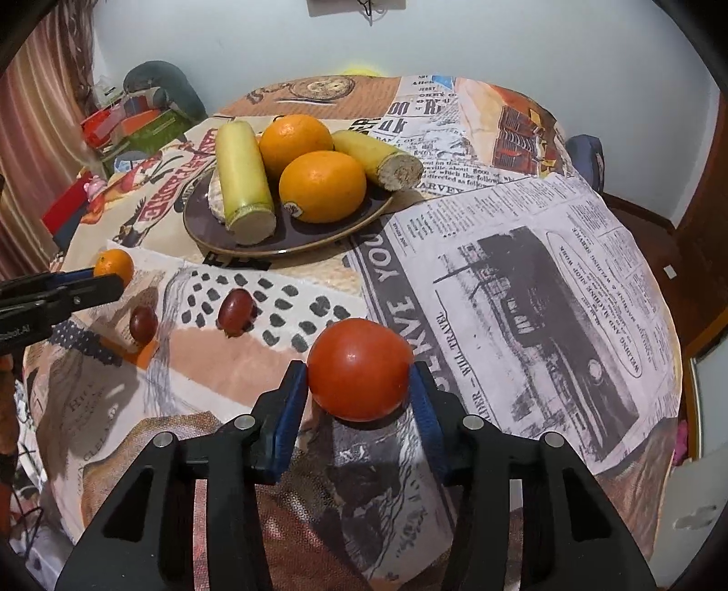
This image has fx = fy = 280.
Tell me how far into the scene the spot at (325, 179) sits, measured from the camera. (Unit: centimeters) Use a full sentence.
The distance between the lens and the spot at (325, 179) is 16.9 centimeters.
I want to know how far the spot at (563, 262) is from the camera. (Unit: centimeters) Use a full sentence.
From where the picture was taken, the spot at (563, 262) is about 16.6 centimeters away.
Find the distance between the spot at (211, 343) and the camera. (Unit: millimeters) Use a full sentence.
From the lens, the spot at (211, 343) is about 156 millimeters away.
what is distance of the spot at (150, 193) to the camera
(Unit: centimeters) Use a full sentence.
From the lens, the spot at (150, 193) is about 27.6 centimeters away.
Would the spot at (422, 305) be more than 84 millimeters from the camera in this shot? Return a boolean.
true
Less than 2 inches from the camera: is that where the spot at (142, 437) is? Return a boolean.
false
